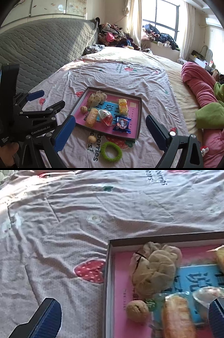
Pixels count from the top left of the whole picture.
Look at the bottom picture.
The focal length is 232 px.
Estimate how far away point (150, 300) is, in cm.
35.8
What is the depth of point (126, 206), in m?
0.549
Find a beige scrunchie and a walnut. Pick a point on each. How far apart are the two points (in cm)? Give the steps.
Beige scrunchie: at (155, 264), depth ≈ 36.8 cm
Walnut: at (137, 311), depth ≈ 31.5 cm
Gap across the image ≈ 6.7 cm
Depth gap = 36.8 - 31.5 = 5.3 cm
Total distance = √(gap across the image² + depth gap²) = √(6.7² + 5.3²) = 8.5 cm
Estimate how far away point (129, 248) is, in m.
0.435
